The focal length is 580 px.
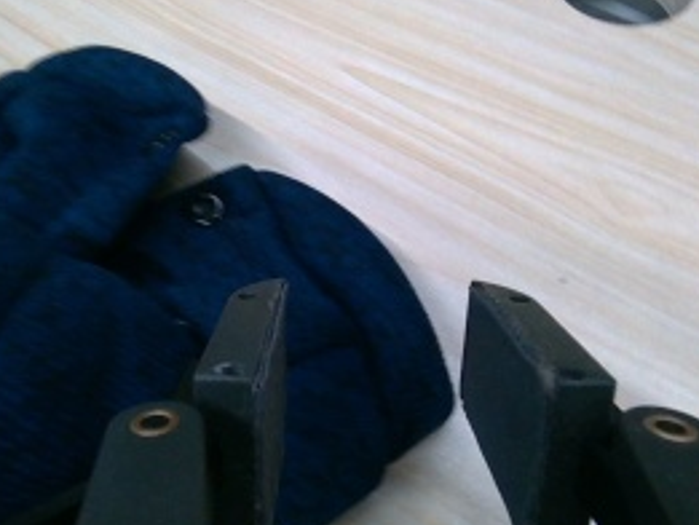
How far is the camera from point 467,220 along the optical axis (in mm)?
178

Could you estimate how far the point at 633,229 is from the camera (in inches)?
6.89

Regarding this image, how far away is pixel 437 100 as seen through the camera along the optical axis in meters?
0.20

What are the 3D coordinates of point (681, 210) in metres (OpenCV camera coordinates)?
(0.098, -0.015, 0.178)

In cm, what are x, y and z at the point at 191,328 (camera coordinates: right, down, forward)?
(-3.8, 1.6, 13.7)

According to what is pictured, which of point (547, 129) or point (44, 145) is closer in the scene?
point (44, 145)

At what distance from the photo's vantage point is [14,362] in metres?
0.10

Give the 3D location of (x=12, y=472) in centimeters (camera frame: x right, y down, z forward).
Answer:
(-5.7, 3.6, 9.4)

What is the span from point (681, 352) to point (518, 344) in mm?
101

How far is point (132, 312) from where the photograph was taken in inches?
4.83

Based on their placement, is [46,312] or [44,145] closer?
[46,312]

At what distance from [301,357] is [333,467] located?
0.02 meters

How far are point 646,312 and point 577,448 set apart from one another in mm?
105

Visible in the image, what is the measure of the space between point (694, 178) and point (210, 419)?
0.567 feet

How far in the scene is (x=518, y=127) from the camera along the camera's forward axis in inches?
7.68

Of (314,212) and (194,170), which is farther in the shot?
(194,170)

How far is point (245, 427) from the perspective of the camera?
6.9cm

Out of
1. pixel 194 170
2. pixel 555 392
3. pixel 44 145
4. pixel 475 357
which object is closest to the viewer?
pixel 555 392

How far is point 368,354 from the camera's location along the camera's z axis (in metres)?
0.13

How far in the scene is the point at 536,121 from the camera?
0.20m

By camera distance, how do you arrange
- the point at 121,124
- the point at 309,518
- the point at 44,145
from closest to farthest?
the point at 309,518 < the point at 44,145 < the point at 121,124

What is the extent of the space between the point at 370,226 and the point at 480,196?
1.39 inches

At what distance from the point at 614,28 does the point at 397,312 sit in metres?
0.15
